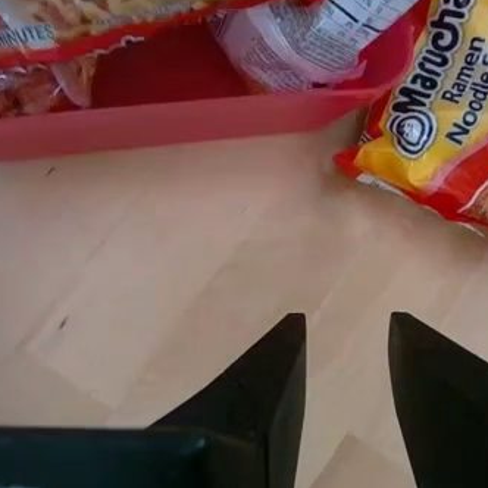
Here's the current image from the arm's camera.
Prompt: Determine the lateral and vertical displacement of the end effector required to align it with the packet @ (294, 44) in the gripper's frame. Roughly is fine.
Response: It's 0.01 meters to the left and 0.07 meters up.

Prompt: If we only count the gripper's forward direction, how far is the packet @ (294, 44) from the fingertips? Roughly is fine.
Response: 0.08 meters ahead.

